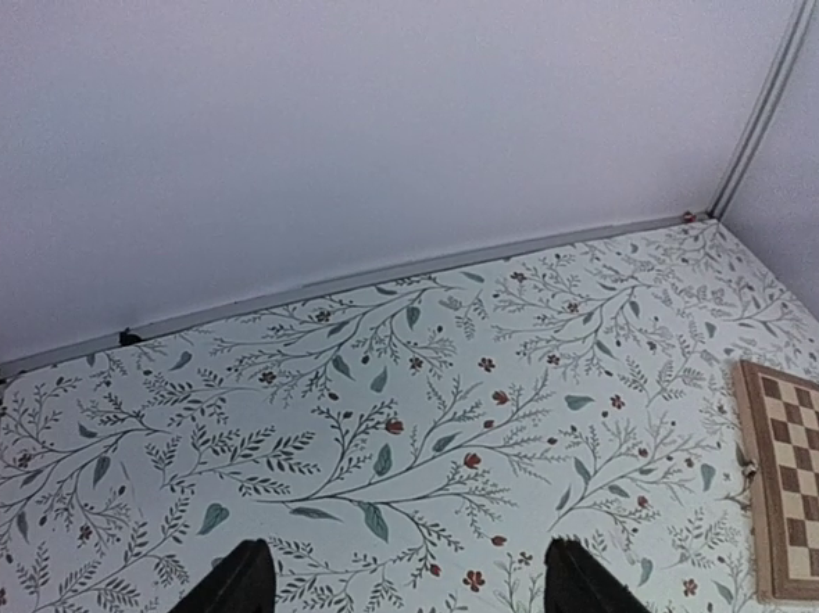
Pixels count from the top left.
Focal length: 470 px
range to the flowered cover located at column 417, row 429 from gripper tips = 12.6 inches
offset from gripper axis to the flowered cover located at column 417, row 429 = right 0.3 inches and down 6.8 inches
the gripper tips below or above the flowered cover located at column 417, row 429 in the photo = below
